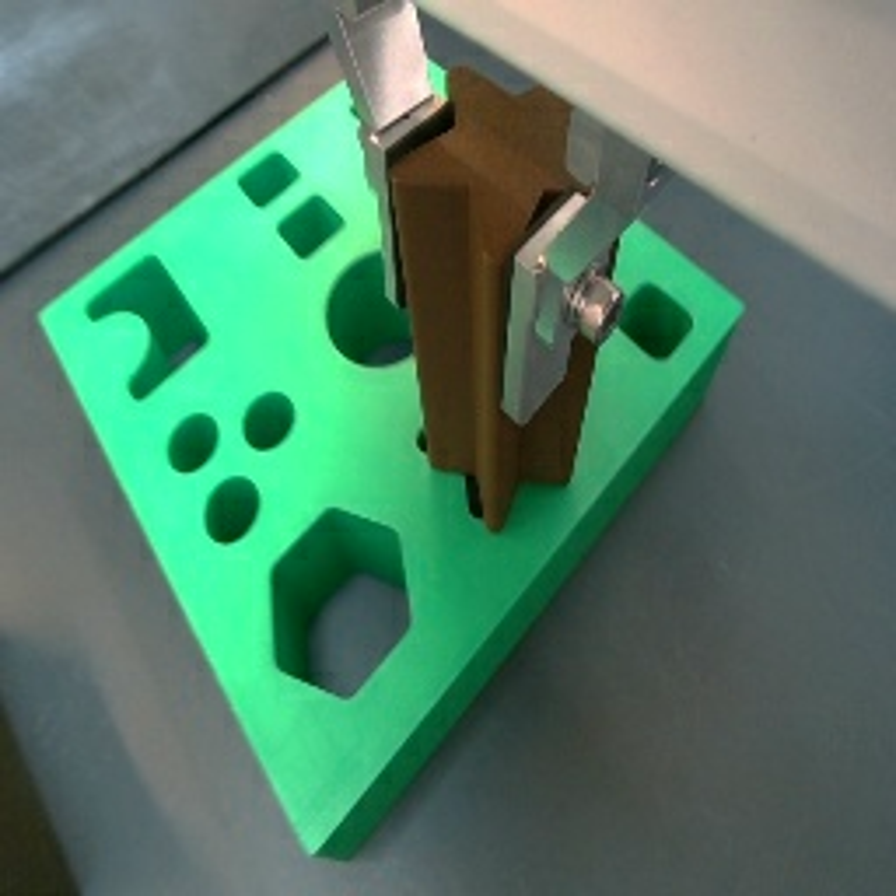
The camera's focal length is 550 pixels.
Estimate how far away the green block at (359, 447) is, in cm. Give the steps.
Physical size ≈ 23.8 cm
Opposite edges: (113, 257), (548, 593)
Size in pixels = √((548 - 113)² + (593 - 257)²) = 550 px
Distance from the camera = focal length · physical size / size in pixels = 550 · 23.8 / 550 = 23.8 cm
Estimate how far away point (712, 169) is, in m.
0.070
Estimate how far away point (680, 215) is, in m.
0.322
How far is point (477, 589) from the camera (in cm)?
19.0
